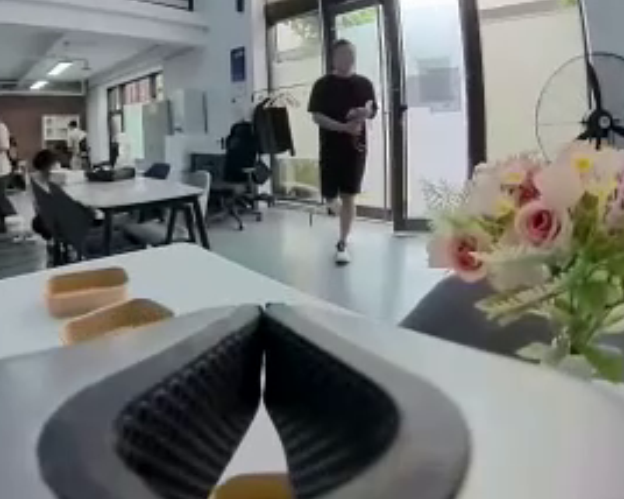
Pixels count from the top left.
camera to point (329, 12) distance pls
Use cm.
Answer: 341.0 centimetres
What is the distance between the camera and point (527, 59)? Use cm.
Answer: 256.1 centimetres
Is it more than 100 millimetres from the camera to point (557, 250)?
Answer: yes
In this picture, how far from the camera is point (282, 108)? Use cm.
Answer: 398.6 centimetres
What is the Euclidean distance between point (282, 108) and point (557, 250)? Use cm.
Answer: 415.6 centimetres
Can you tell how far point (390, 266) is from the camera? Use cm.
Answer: 285.3 centimetres
